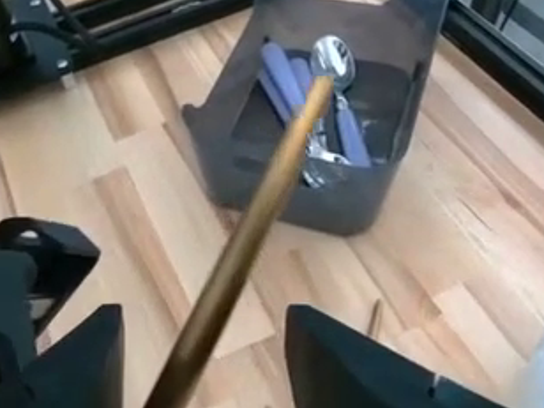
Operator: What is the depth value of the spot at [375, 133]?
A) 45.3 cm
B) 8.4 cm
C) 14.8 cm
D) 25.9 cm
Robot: A)
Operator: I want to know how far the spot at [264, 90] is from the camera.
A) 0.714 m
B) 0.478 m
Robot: B)
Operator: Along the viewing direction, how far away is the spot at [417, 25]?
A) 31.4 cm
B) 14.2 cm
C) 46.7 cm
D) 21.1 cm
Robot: C)
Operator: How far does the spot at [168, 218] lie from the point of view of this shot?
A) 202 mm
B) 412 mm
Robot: B)
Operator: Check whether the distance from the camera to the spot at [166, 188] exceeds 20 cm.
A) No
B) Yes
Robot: B)
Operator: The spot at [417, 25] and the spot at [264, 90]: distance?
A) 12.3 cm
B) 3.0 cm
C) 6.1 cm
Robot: A)
